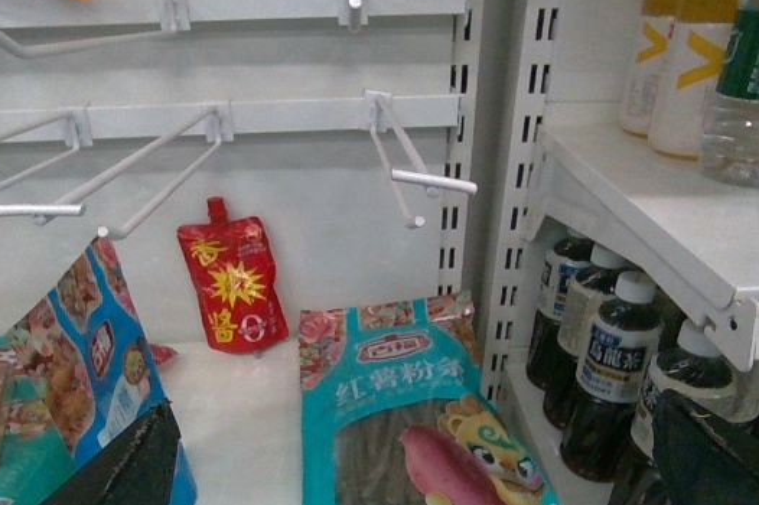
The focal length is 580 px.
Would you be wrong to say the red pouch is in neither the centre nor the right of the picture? no
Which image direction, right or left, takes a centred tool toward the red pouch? left
